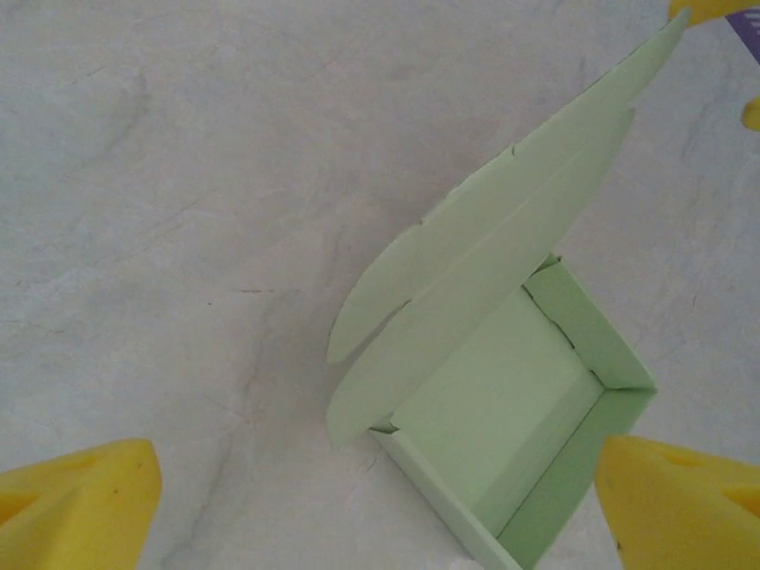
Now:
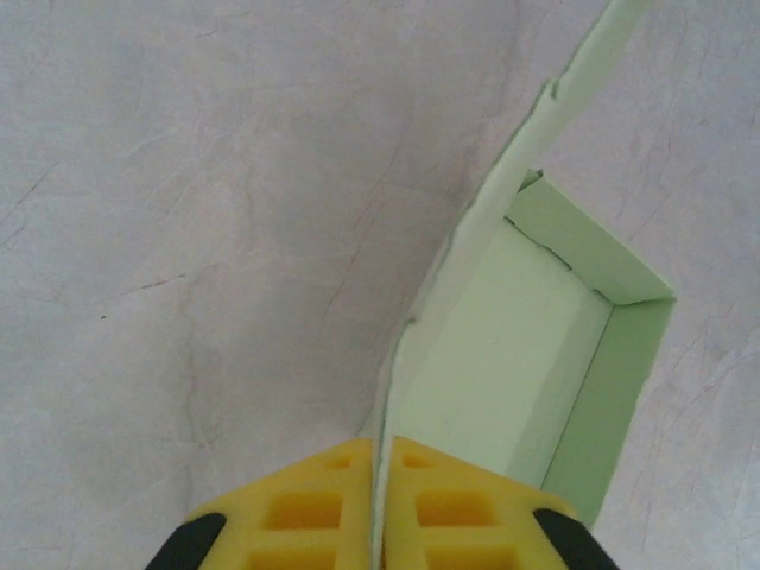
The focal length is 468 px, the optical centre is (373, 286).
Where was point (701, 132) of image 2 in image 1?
[727, 296]
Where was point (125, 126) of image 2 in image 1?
[265, 177]
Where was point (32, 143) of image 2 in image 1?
[203, 173]
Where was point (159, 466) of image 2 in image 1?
[213, 425]
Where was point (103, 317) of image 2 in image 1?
[210, 303]
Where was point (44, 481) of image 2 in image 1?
[133, 407]
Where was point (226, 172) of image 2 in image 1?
[324, 226]
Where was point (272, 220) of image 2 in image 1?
[348, 269]
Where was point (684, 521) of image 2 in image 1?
out of view
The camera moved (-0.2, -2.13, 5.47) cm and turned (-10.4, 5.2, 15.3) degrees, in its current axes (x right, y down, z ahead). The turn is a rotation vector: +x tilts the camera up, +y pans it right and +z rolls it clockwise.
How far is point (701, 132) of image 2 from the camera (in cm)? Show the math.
In image 1: (727, 296)
Lens distortion: small
Corrected for the turn = (727, 296) rotated by (10.4, -5.2, -15.3) degrees = (653, 127)
Disparity in x = 653 - 701 = -48 px
Pixels from centre = 653 - 373 = 280 px
Depth = (focal length * move right - pixels from centre * move ahead) / disparity = (468 * (-0.2) - 280 * 5.47) / (-48) = (-93.6 - 1531.6) / (-48) = -1625.2 / (-48) = 33.9 cm
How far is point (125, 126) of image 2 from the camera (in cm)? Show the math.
In image 1: (265, 177)
Lens distortion: small
Corrected for the turn = (265, 177) rotated by (10.4, -5.2, -15.3) degrees = (173, 121)
Disparity in x = 173 - 125 = 48 px
Pixels from centre = 173 - 373 = -200 px
Depth = (focal length * move right - pixels from centre * move ahead) / disparity = (468 * (-0.2) - (-200) * 5.47) / 48 = (-93.6 - (-1094)) / 48 = 1000.4 / 48 = 20.8 cm
